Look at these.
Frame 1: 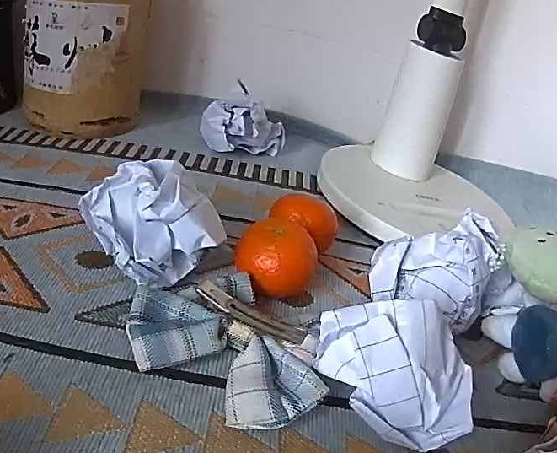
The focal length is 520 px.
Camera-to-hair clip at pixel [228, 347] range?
21.6 cm

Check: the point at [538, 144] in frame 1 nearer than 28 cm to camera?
No

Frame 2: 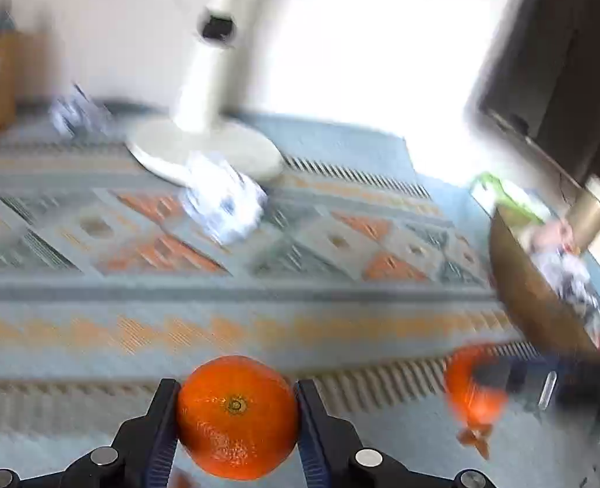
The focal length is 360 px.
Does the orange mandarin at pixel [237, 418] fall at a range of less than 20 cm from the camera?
Yes

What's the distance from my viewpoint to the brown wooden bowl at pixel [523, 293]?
29.9 cm

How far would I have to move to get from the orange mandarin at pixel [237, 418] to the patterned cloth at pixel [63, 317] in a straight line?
13.8 cm

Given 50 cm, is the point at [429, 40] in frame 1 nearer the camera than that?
Yes

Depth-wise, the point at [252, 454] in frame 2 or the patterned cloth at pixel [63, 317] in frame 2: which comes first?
The point at [252, 454] in frame 2

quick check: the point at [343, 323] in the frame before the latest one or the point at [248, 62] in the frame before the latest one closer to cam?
The point at [343, 323] in the frame before the latest one

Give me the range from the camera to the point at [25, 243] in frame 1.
24.3 cm

